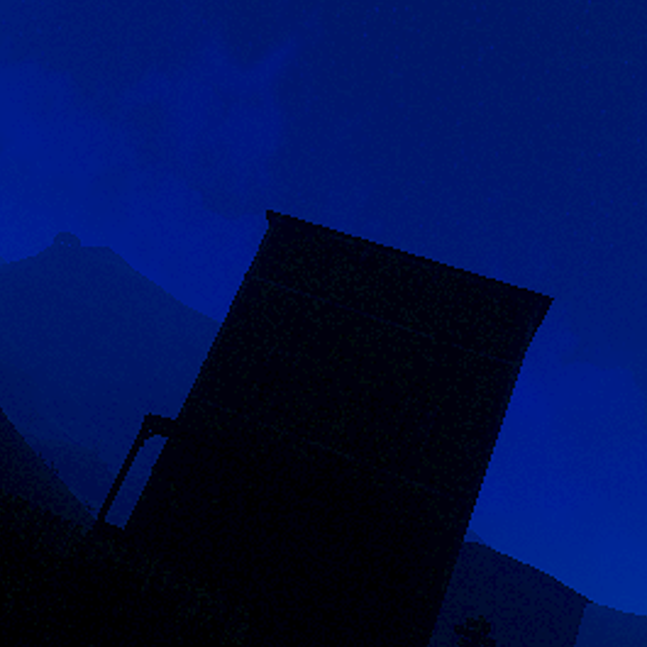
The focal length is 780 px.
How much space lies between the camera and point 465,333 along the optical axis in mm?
21908

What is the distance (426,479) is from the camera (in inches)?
801

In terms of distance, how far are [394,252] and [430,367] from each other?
11.6ft

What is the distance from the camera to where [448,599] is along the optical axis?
45089mm

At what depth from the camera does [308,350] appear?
2191 cm

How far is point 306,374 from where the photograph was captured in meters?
21.6

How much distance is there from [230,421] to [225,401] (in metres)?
0.58

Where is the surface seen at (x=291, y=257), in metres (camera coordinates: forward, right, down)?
(23.11, -0.97, -1.92)

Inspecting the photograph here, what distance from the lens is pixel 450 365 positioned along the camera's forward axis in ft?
70.8

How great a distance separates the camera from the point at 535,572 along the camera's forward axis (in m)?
47.0

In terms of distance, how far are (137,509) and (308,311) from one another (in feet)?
23.7

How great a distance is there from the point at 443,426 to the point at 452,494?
1.79 m

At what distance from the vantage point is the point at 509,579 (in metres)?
45.9

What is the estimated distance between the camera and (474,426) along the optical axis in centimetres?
2087

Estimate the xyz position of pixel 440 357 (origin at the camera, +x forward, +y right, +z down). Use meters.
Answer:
(21.66, 3.14, 0.96)

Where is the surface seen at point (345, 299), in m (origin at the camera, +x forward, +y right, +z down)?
(22.50, 0.59, -0.67)
